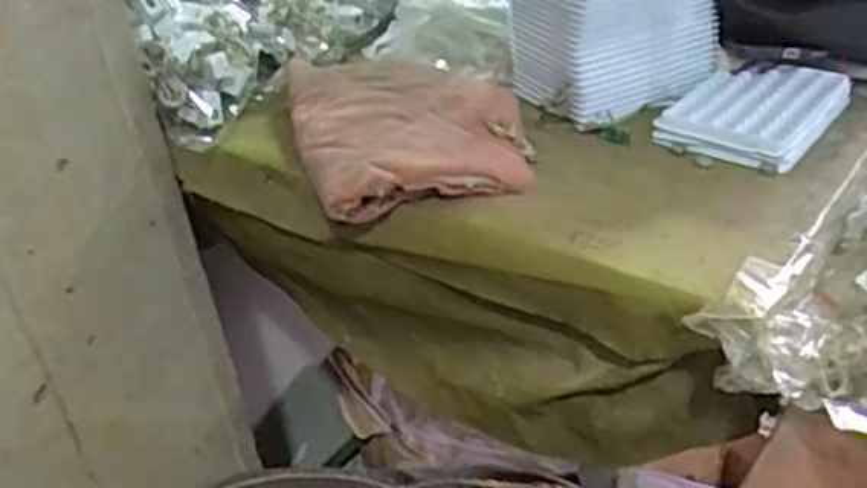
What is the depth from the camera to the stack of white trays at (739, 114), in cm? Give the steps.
Opposite edges: (652, 137), (851, 82)
Real span parallel to the image plane ≈ 14.2 cm
Span in the image = sqrt((851 - 652)^2 + (137 - 82)^2) = 206 px
Focal length ≈ 890 px
Distance from the camera = focal length * real span / span in the image = 890 * 14.2 / 206 = 61.3 cm
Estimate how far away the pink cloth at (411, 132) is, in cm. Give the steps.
Opposite edges: (294, 140), (524, 140)
Real span parallel to the image plane ≈ 16.3 cm
Span in the image = 524 - 294 = 230 px
Distance from the camera = focal length * real span / span in the image = 890 * 16.3 / 230 = 63.1 cm
